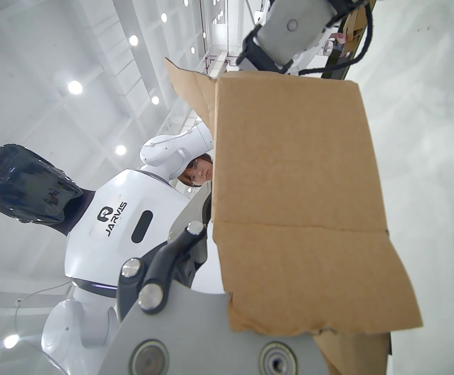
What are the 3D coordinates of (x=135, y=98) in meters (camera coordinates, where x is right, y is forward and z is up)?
(-2.292, 4.555, 2.226)

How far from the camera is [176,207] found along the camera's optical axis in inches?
16.11

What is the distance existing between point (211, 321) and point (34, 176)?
542mm

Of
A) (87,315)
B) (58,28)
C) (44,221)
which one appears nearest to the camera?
(87,315)

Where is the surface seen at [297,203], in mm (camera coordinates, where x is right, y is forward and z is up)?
(31, 66, -9)

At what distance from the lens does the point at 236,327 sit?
0.162 feet

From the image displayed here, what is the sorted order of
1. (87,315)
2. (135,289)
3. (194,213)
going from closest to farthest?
(135,289)
(194,213)
(87,315)

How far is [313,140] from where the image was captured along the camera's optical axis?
0.08 m

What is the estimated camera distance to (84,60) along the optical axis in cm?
357.6

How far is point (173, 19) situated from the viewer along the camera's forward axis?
4.72 metres

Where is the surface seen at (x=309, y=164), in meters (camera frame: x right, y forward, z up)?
(0.040, 0.074, 0.007)

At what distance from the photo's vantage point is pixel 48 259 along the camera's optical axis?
10.851ft

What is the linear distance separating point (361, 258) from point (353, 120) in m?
0.07

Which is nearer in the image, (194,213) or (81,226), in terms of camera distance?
(194,213)

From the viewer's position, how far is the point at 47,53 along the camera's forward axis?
9.601 ft

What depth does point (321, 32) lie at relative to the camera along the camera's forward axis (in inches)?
4.97

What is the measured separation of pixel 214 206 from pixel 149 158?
1.596 ft

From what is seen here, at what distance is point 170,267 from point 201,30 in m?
8.02

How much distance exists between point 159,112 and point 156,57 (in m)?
1.53

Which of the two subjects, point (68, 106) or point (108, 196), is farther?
point (68, 106)

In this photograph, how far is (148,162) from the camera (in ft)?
1.66

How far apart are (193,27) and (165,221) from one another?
7.37 m
